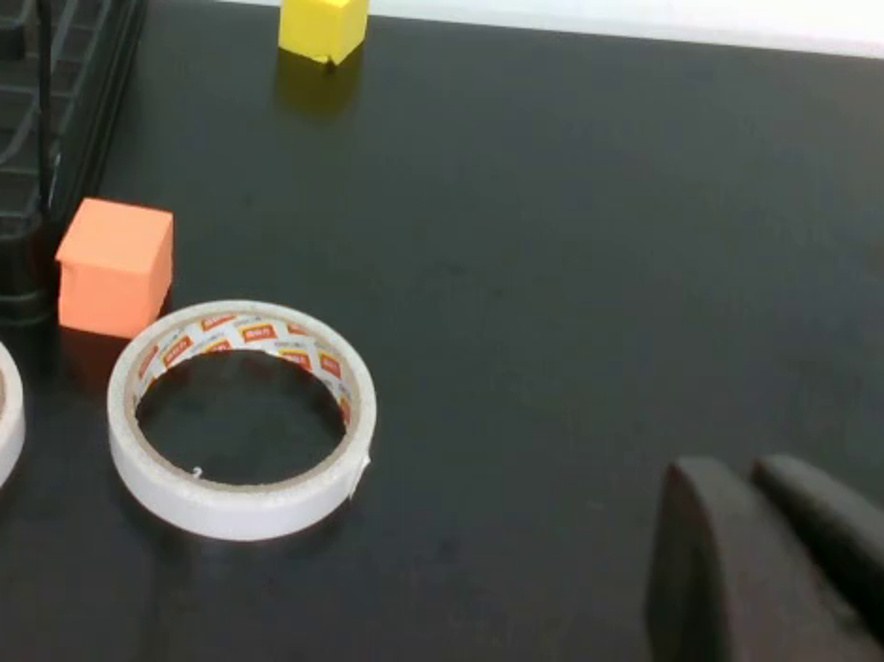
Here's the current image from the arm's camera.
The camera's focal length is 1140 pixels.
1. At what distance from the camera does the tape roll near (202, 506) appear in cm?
37.0
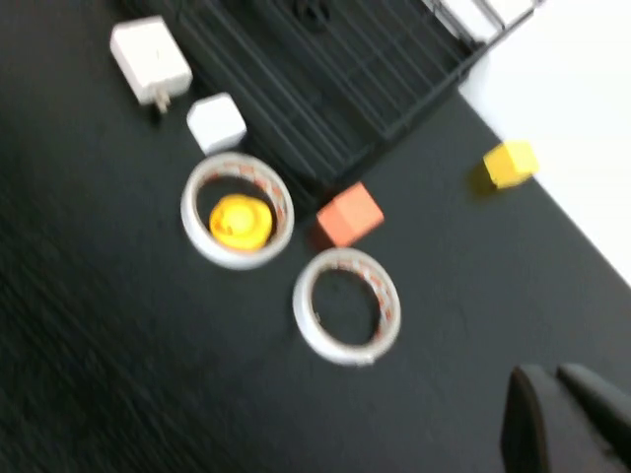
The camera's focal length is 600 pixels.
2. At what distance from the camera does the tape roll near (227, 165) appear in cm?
50.7
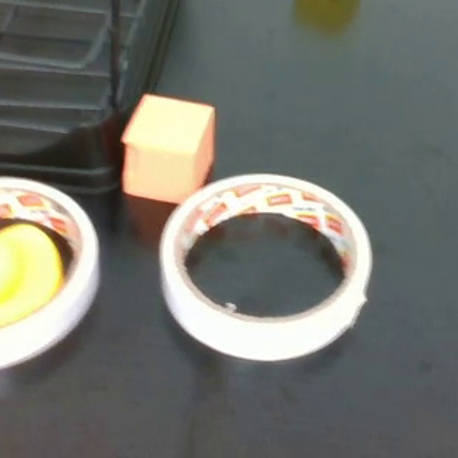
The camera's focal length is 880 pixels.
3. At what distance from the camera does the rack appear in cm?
53.4
